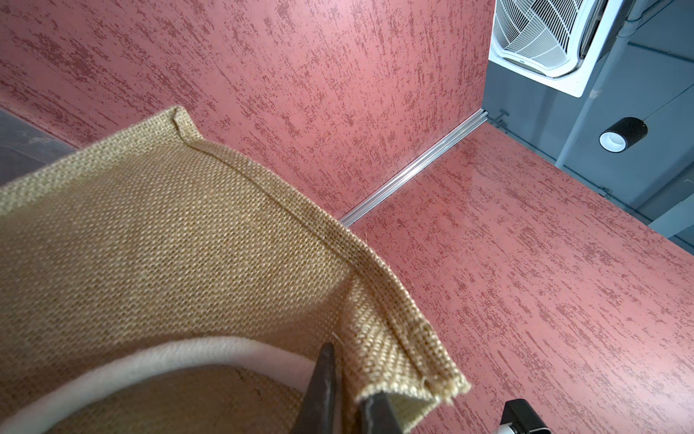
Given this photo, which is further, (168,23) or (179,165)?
(168,23)

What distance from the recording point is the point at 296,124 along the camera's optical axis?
2.013ft

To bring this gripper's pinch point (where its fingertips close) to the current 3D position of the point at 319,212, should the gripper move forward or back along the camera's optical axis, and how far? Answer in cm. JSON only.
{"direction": "forward", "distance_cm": 4.4}

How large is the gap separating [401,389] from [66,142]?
0.635 meters

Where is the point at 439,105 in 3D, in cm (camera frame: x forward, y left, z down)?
(80.6, -31.5, -34.1)

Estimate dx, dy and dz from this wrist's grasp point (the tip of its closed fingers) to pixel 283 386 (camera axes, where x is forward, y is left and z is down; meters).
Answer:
(0.012, 0.026, 0.018)

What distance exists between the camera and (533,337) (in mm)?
630

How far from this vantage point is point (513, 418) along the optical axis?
0.227m

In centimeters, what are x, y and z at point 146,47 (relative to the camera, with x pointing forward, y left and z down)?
(40.3, 32.7, -26.1)

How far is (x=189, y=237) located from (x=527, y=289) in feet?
2.709

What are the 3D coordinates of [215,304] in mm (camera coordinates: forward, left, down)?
(118, 62, 40)

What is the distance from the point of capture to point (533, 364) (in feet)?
2.000

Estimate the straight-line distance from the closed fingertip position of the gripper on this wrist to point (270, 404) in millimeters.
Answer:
40

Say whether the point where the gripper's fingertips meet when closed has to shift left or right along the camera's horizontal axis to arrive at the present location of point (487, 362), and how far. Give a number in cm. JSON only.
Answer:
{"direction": "right", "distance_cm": 38.0}

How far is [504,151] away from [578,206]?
270 millimetres

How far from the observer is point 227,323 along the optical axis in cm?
11.6

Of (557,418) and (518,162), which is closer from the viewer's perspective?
(557,418)

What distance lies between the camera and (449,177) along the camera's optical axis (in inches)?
35.68

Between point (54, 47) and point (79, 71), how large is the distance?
0.033 m

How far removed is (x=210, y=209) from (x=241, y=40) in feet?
1.480

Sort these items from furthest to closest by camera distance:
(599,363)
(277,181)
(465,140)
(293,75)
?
(465,140) > (599,363) > (293,75) > (277,181)

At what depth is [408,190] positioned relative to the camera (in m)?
0.949

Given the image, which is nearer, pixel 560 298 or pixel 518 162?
pixel 560 298

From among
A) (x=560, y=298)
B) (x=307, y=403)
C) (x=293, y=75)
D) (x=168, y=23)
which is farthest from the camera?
(x=560, y=298)

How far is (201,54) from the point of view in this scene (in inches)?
17.32

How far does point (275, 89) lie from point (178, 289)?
514mm

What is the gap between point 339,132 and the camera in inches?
27.25
